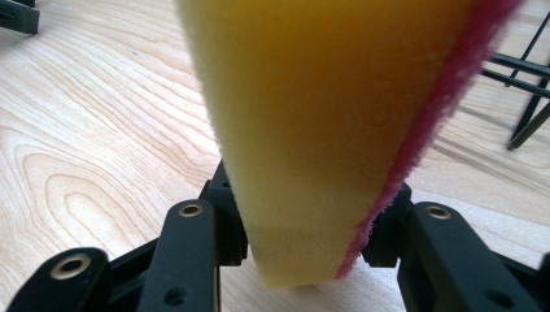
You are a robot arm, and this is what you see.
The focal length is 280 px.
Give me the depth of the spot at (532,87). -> about 121mm
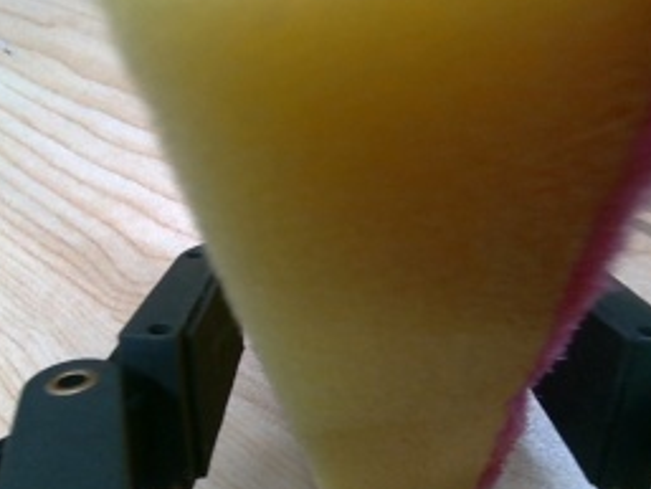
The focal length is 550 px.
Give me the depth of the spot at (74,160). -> about 178mm
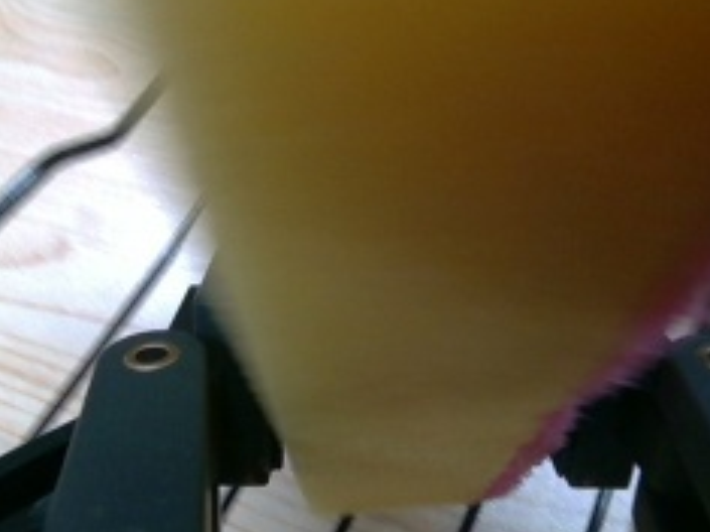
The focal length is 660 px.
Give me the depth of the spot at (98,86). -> about 197mm
